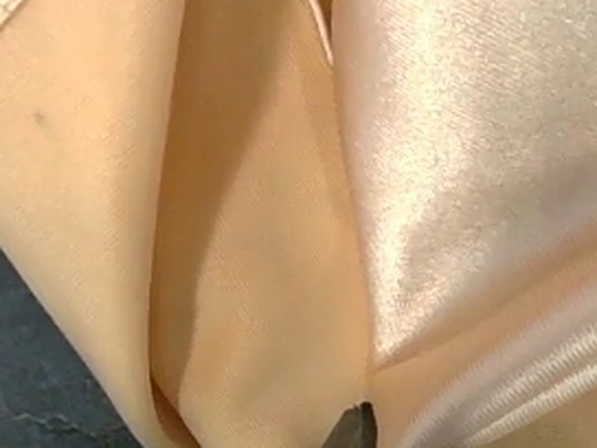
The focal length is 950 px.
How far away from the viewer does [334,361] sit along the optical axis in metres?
0.148

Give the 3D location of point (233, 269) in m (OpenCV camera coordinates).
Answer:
(-0.010, 0.007, 0.152)

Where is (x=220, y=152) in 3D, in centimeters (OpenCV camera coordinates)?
(-1.2, -1.1, 15.1)

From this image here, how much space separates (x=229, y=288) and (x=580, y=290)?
0.056 metres

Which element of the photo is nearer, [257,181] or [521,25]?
[521,25]

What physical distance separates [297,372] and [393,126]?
42 mm

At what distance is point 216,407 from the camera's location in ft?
0.502

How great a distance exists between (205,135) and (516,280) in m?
0.053

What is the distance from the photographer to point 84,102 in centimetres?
14.8

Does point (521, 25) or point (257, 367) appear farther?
point (257, 367)

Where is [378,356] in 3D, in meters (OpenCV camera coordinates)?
(0.012, 0.020, 0.138)

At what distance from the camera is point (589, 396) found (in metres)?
0.134

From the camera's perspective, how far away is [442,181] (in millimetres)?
133

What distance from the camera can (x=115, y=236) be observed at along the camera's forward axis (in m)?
0.150

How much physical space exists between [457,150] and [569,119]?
16mm

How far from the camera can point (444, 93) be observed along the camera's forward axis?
0.132 metres

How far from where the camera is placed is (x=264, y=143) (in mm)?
150

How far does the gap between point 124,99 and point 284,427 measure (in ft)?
0.183

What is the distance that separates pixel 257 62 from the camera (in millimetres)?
149

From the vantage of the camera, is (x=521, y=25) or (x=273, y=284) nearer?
(x=521, y=25)
